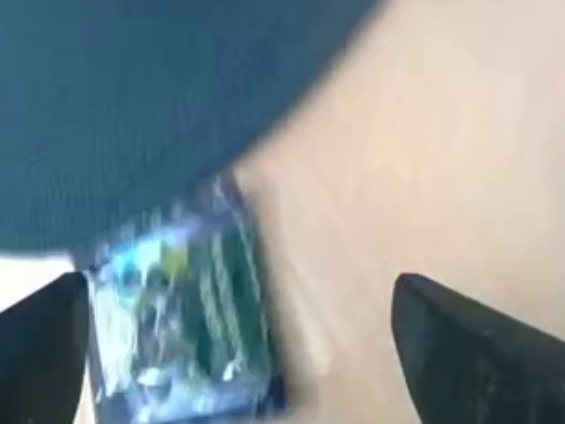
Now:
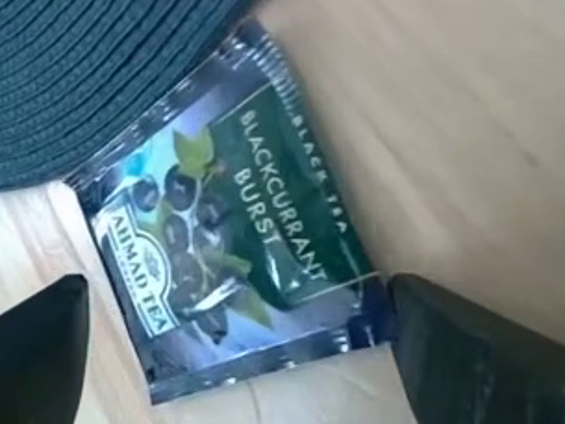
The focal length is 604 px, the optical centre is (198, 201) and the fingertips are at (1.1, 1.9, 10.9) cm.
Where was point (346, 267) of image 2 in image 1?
[262, 364]
